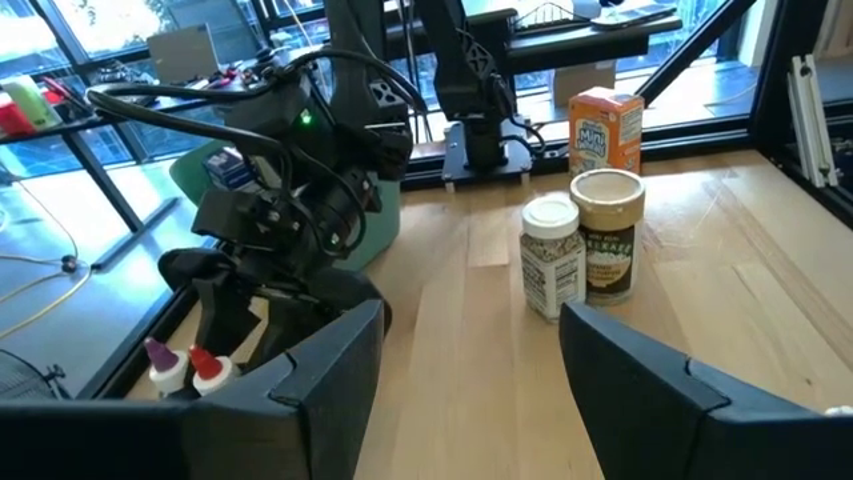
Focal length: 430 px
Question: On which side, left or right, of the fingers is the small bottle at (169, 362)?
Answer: I'd say left.

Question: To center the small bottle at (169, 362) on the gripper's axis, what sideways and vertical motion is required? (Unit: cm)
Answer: Move the gripper 19.2 centimeters left and 12.3 centimeters down.

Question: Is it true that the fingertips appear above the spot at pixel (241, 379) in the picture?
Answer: Yes.

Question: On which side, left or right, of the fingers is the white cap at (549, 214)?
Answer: I'd say right.

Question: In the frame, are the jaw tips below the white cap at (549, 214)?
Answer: Yes.

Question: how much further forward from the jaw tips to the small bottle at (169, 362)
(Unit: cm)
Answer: Looks like 15.4 centimeters.

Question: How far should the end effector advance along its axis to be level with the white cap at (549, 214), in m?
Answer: 0.237 meters more.

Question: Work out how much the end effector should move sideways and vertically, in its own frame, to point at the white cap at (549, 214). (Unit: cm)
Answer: Aligning the claw with the white cap at (549, 214) in the end effector's frame takes 8.5 centimeters right and 4.0 centimeters down.

